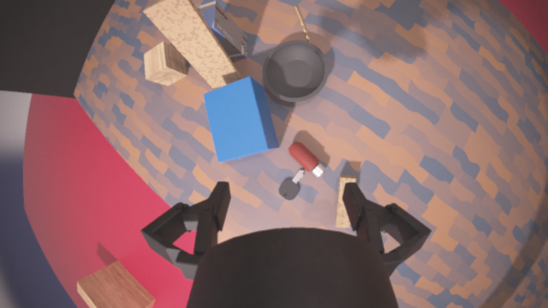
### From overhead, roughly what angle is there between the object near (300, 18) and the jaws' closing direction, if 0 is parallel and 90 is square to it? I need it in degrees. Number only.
74

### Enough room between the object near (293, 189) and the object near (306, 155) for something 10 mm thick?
No

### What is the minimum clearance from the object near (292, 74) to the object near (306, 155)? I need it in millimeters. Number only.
47

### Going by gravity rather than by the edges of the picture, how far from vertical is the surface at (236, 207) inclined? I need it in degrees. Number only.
90

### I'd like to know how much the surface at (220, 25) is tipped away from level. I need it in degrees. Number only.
90

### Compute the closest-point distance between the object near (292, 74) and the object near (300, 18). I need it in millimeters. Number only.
13

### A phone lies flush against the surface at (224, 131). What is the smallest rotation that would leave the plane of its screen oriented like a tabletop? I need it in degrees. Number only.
0

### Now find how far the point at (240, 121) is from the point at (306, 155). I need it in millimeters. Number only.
85

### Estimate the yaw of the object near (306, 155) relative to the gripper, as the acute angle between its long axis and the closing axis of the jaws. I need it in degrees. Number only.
42

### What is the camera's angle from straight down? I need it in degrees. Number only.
14

